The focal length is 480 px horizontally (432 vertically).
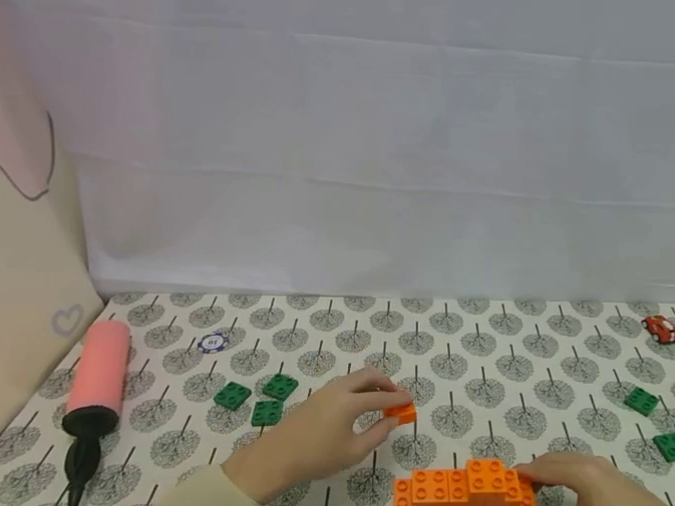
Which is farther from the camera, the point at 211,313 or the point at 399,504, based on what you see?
the point at 211,313

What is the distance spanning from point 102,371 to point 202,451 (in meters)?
0.166

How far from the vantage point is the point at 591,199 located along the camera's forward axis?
608mm

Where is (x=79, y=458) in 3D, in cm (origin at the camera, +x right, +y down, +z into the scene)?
(-25.3, 22.9, 52.6)

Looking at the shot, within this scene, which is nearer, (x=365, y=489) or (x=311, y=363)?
(x=365, y=489)

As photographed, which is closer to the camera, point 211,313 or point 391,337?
point 391,337

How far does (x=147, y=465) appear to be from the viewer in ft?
1.800

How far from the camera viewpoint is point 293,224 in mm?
695

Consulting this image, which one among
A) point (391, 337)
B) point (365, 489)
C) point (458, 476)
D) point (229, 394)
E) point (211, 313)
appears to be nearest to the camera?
point (458, 476)

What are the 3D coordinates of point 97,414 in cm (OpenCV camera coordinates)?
(-25.2, 19.4, 56.3)

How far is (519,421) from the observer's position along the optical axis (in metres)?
0.535

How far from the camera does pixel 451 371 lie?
0.609m

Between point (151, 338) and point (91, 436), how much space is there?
0.184m

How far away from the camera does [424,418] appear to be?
556 millimetres

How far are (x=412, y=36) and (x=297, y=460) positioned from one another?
46.9 centimetres

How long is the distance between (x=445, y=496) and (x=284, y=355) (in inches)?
12.65

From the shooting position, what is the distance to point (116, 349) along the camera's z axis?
0.658 metres

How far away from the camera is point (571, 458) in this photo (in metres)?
0.390

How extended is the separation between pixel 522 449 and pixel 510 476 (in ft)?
0.382

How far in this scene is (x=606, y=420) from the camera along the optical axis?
0.522m

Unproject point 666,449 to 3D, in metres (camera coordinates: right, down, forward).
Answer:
(0.363, 0.243, 0.472)

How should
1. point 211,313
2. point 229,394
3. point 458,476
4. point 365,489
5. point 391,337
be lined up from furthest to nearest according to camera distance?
point 211,313, point 391,337, point 229,394, point 365,489, point 458,476

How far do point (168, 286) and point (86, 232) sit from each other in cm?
14.0
